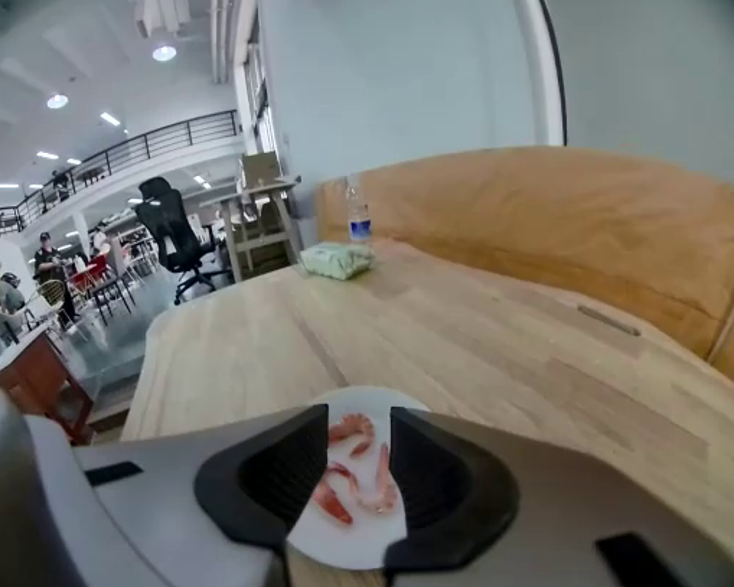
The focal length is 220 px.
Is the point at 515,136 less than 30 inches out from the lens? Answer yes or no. yes
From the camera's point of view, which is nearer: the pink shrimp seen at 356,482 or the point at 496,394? the pink shrimp seen at 356,482
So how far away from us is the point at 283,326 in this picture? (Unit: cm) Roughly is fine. 37 centimeters
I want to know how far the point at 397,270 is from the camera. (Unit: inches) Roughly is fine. 21 inches
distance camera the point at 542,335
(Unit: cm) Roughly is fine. 26 centimeters
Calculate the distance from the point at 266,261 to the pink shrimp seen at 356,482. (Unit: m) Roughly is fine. 2.88 meters
